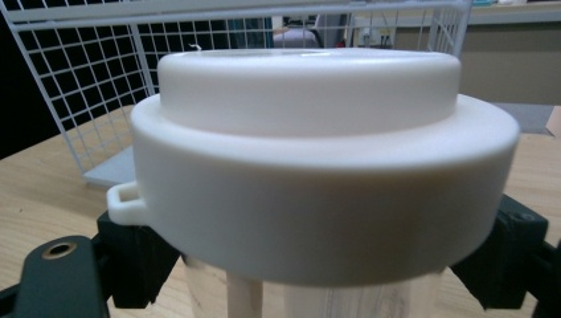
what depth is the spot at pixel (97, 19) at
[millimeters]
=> about 259 mm
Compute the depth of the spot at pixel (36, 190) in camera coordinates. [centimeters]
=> about 37.6 cm
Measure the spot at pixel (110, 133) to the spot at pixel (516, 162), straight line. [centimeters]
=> about 63.6 cm
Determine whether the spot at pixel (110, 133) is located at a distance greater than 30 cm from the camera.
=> yes
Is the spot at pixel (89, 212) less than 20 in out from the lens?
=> yes
